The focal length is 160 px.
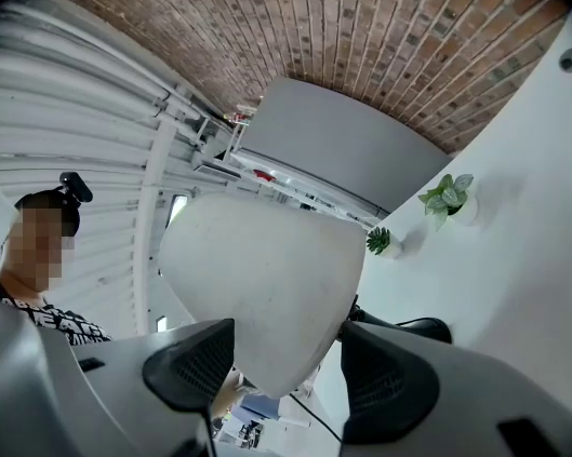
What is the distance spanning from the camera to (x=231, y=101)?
1.487 meters

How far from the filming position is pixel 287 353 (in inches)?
2.99

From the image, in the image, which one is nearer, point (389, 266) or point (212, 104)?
point (389, 266)

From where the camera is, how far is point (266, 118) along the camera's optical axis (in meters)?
0.825

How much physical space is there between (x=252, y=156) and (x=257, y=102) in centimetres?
96.3

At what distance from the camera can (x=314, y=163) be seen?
0.815m

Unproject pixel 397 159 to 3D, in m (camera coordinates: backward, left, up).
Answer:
(-0.743, -0.588, 0.376)

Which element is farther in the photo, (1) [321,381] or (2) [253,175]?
(2) [253,175]

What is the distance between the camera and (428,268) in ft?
0.801

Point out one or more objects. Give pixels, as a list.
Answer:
- shade (262,291)

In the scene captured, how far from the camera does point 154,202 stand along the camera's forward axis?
1.755 meters

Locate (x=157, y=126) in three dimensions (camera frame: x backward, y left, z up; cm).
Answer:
(-149.8, 153.0, 125.2)

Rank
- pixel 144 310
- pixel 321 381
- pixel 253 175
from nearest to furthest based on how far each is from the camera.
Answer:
1. pixel 321 381
2. pixel 253 175
3. pixel 144 310

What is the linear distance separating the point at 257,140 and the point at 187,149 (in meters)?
1.946

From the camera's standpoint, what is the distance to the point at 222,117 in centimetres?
203.2

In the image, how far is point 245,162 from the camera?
0.958m

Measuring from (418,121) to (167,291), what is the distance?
4346 millimetres

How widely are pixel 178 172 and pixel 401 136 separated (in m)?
2.665
